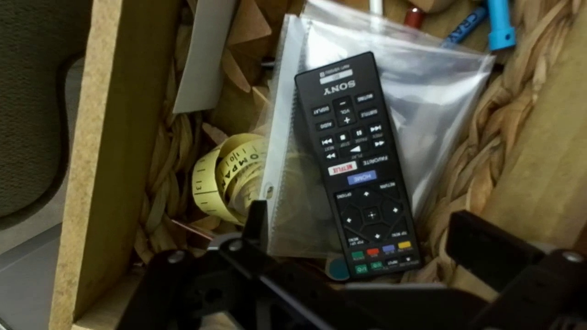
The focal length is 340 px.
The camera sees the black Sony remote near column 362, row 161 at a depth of 18.6 centimetres.
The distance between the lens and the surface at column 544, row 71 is 15.6 centimetres.
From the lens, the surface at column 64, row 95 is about 28.6 centimetres away.
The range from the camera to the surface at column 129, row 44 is 12.8 centimetres.
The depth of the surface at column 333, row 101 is 18.3 centimetres.
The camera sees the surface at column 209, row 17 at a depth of 17.6 centimetres.
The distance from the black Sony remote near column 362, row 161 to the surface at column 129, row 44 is 12.4 centimetres.
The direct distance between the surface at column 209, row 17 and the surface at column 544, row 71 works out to 16.5 centimetres.
